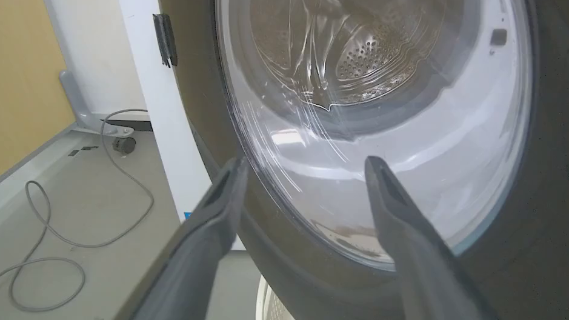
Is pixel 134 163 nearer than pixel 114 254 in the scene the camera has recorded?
No

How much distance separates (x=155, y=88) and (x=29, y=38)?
703mm

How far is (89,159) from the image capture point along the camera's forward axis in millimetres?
1015

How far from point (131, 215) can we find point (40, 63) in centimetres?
53.6

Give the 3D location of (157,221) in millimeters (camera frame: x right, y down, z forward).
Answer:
(-317, 153, 777)

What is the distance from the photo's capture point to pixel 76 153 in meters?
1.050

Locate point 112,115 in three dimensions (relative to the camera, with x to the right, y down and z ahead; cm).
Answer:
(-61.7, -16.1, 110.9)

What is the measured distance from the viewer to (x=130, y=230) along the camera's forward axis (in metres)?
0.757

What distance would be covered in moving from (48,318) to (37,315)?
0.089 ft

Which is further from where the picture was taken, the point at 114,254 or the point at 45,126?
the point at 45,126

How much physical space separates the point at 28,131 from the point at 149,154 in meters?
0.320

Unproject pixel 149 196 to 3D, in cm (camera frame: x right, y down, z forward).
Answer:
(-36.7, 9.9, 85.0)

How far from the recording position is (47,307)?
1.995 ft

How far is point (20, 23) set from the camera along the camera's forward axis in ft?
2.677

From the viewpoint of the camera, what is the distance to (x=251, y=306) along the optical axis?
1.914ft

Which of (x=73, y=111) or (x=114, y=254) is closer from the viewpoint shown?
(x=114, y=254)

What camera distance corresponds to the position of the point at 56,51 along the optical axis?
93.6 centimetres

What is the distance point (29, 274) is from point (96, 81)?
63.5 centimetres

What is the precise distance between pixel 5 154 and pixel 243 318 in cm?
77.6

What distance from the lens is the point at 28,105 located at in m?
0.871

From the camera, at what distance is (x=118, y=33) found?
3.051 feet
